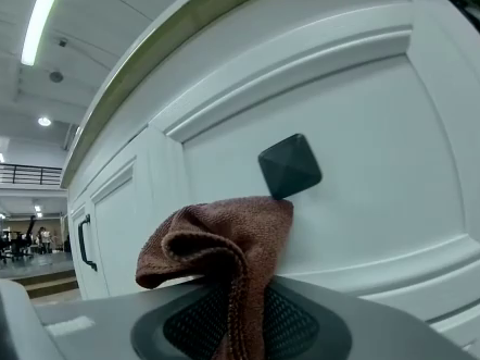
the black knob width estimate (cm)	3.0
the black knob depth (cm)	8.8
